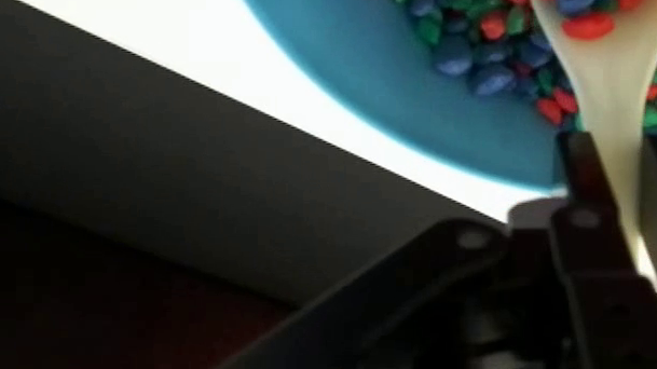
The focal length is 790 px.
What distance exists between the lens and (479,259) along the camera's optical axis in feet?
0.378

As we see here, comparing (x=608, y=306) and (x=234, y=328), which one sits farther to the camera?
(x=234, y=328)

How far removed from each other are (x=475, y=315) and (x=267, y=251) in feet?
2.142

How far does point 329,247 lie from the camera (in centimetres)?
74.2

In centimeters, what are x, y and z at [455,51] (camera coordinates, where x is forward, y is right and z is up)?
(19.0, 3.1, 3.2)

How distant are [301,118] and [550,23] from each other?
137 millimetres

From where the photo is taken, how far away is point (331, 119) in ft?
0.934

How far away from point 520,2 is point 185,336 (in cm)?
66.8

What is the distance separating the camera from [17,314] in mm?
760

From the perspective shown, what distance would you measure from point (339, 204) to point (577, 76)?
533 millimetres

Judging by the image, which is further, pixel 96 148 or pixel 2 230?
pixel 2 230

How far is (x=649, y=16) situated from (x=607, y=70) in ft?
0.052

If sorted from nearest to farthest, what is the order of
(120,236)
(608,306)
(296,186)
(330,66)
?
(608,306) < (330,66) < (296,186) < (120,236)

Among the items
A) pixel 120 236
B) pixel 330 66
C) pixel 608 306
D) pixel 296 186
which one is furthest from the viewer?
pixel 120 236

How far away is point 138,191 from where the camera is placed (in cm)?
71.7

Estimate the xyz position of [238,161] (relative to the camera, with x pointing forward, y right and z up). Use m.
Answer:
(0.658, -0.070, 0.019)

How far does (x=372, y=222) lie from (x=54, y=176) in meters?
0.267

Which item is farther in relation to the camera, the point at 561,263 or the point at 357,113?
the point at 357,113

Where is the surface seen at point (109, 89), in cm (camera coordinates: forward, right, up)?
(58.1, -14.9, 6.8)

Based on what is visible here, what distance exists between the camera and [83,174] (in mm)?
705

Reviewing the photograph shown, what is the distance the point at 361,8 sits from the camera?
184 millimetres

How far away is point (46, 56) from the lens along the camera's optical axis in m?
0.551

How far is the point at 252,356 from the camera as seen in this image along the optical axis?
0.101m
